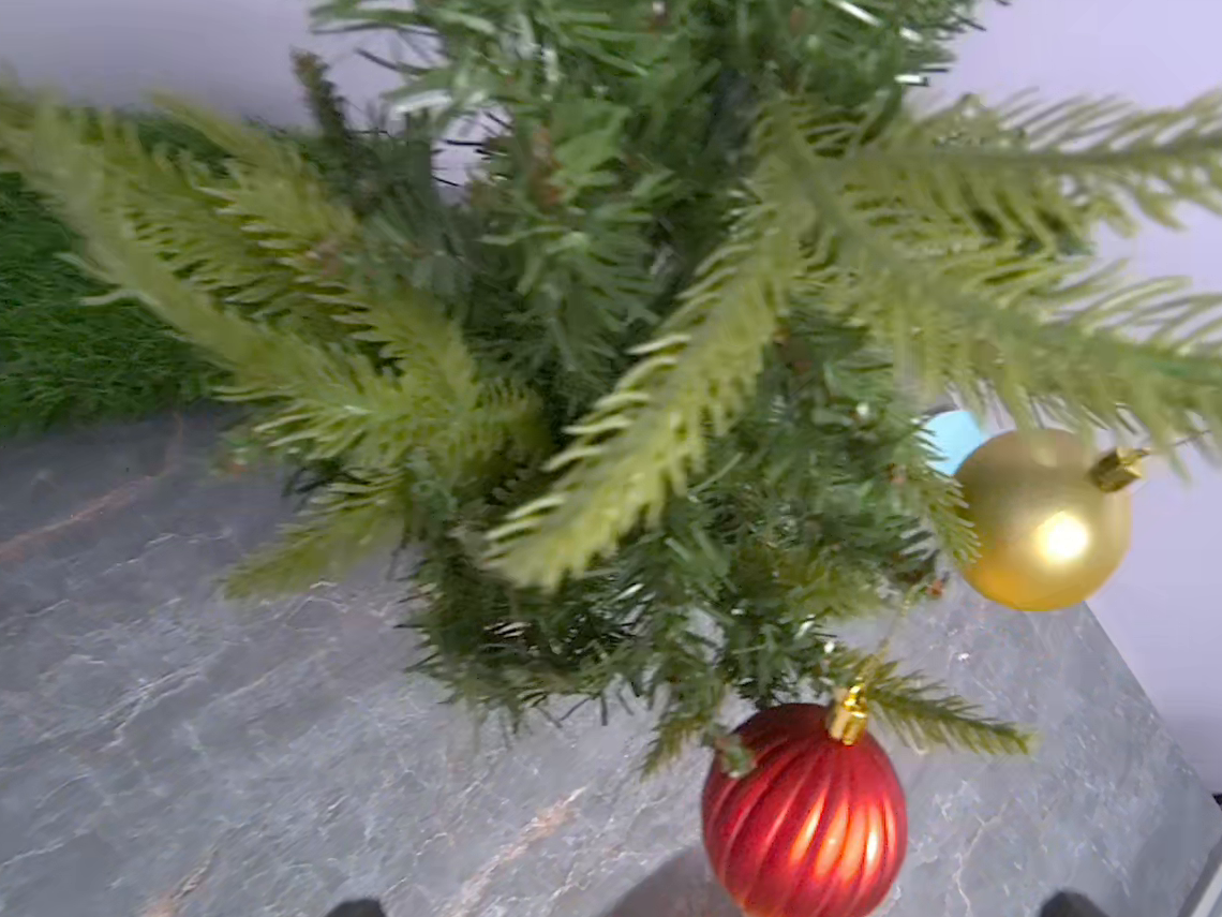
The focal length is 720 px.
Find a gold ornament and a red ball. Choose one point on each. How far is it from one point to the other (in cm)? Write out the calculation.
Gold ornament: pixel (1047, 502), depth ~ 22.1 cm
Red ball: pixel (805, 828), depth ~ 17.6 cm
Difference in the image plane ~ 11.1 cm
Depth difference = 22.1 - 17.6 = 4.5 cm
Distance = sqrt(difference in the image plane**2 + depth difference**2) = sqrt(11.1**2 + 4.5**2) = 12.0 cm
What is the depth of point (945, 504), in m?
0.22
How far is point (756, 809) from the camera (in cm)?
17.9
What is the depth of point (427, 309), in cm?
18.0
